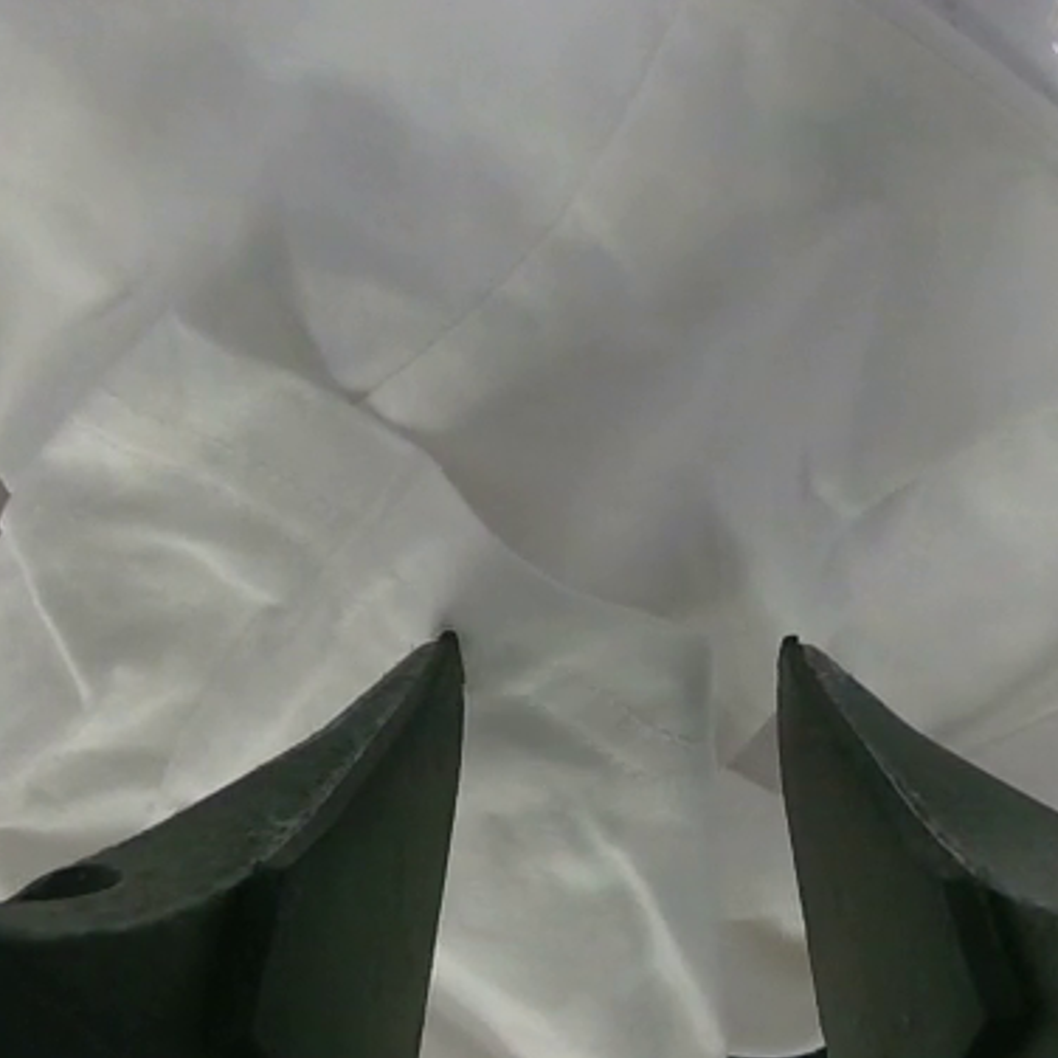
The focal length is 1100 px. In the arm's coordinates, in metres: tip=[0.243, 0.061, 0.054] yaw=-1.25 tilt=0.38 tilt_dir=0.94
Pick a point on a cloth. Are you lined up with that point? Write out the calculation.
Cloth: at (400, 240)
Spot straight below the gripper: (660, 550)
Gap right in the image: about -0.040 m
Gap up in the image: about 0.046 m
Image right, in the arm's axes = (cos(yaw), sin(yaw)) = (cos(-1.25), sin(-1.25)) = (0.315, -0.949)
Image up, in the arm's axes = (-sin(yaw), cos(yaw)) = (0.949, 0.315)
Move = gap right * image right + gap up * image up = -0.040 * (0.315, -0.949) + 0.046 * (0.949, 0.315) = (0.031, 0.052) m
New position = tip + move = (0.243, 0.061) + (0.031, 0.052) = (0.274, 0.113) m
Length of the move = sqrt(0.031^2 + 0.052^2) = 0.061 m
Lined up (within 0.02 m)? 0.061 >= 0.02, so no
